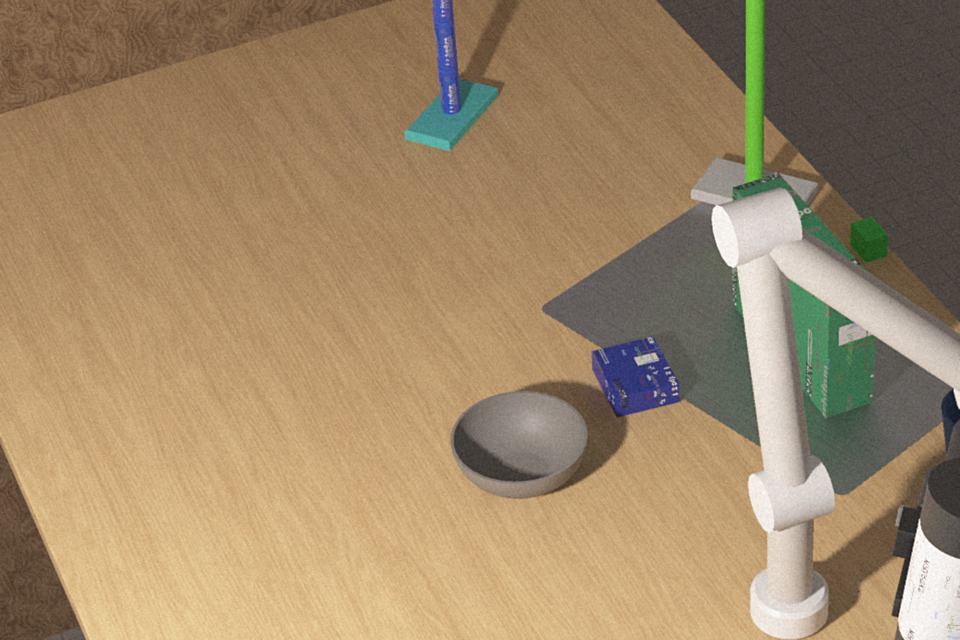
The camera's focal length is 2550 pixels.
what is distance between the bowl at pixel x=519, y=443 and the box at pixel x=635, y=376
Use feet.
=> 0.5 feet
distance camera the bowl at pixel x=519, y=443
Use feet.
=> 8.7 feet
From the camera's point of view, is point x=283, y=43 more than 6.8 feet away? Return a boolean.
=> true
Depth estimate for the box at pixel x=635, y=376, please. Use feet.
=> 8.8 feet
